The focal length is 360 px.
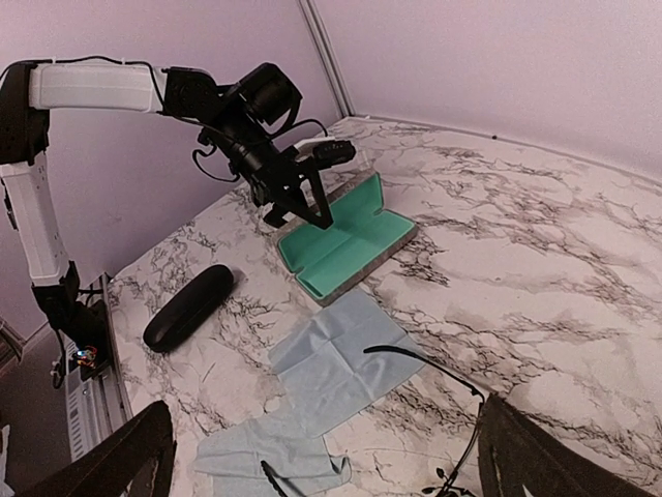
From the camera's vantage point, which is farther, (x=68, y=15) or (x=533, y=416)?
(x=68, y=15)

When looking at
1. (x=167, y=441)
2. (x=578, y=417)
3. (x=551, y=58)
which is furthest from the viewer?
(x=551, y=58)

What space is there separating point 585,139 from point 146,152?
834 millimetres

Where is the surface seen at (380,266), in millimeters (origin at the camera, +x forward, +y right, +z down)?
(432, 70, 25)

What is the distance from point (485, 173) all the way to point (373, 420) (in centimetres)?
39.7

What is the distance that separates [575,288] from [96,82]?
1.877 feet

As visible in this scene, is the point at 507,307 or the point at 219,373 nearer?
the point at 507,307

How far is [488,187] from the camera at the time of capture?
0.472 metres

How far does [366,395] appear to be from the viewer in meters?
0.310

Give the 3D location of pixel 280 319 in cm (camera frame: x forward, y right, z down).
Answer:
(42.4, -5.1, 8.8)

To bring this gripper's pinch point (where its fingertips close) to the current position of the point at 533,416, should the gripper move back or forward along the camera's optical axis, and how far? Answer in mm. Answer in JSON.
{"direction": "forward", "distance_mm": 140}

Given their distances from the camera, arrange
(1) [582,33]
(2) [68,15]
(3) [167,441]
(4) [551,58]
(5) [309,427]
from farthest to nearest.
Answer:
1. (2) [68,15]
2. (4) [551,58]
3. (1) [582,33]
4. (5) [309,427]
5. (3) [167,441]

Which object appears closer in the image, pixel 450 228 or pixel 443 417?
pixel 443 417

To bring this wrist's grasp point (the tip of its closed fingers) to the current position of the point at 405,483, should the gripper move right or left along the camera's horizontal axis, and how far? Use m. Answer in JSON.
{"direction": "right", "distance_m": 0.065}

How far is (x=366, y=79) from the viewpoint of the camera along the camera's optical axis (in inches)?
31.25

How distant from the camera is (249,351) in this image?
400 mm

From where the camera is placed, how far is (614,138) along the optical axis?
1.306 ft

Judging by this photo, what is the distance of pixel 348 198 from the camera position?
17.81 inches

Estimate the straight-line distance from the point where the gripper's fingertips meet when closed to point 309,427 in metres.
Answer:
0.239

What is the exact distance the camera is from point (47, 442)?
37.3 centimetres

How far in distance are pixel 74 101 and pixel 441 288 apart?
1.558 ft

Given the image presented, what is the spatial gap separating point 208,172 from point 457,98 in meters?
0.566

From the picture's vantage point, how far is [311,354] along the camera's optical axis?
0.367 metres

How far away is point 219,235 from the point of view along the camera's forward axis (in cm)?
63.6

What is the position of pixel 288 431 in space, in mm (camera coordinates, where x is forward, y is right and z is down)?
(306, -33, 174)

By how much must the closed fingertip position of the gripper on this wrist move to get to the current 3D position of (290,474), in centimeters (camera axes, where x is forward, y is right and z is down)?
(17.5, -3.0, 14.8)

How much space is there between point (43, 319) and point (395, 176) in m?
0.817
